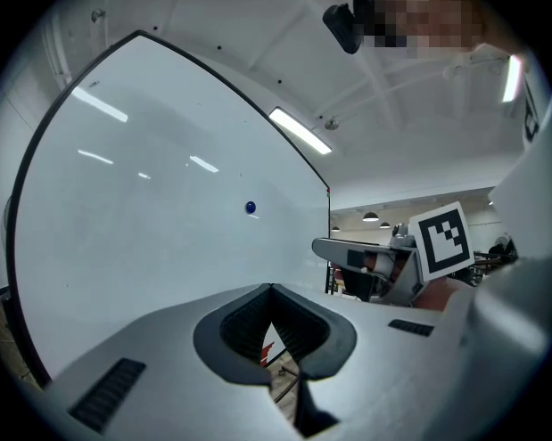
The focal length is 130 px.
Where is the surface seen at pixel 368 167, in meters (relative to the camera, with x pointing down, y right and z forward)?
(-1.201, 2.097, 2.572)

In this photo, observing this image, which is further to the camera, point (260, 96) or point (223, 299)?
point (260, 96)

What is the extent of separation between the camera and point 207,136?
0.782 ft

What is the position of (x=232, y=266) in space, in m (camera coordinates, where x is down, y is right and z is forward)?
(0.103, -0.096, 0.281)

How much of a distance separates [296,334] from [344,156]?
363.4 cm

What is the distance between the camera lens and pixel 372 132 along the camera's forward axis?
213.1cm

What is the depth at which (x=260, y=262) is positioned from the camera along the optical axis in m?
0.352

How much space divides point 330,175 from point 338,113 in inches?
59.97

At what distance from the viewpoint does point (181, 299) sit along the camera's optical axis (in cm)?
18.9

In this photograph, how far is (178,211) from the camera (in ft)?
0.657

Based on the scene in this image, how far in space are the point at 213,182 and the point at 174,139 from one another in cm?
11.2

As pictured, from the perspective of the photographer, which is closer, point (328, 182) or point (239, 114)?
point (239, 114)

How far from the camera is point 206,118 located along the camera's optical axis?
23.2cm

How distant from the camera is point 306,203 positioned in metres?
0.593

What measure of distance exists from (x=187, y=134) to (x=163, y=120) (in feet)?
0.174

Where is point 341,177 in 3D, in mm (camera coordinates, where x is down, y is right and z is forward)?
(-1042, 1590, 3016)

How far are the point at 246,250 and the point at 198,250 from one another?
117mm

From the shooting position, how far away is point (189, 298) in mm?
201

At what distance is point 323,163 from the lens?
313.8 centimetres

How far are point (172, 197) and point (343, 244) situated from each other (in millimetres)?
268

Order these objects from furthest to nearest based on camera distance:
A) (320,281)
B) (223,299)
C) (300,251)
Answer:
(320,281) > (300,251) > (223,299)

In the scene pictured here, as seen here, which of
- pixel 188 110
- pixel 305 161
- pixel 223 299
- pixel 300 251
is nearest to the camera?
pixel 223 299

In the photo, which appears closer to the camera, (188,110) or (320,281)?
(188,110)
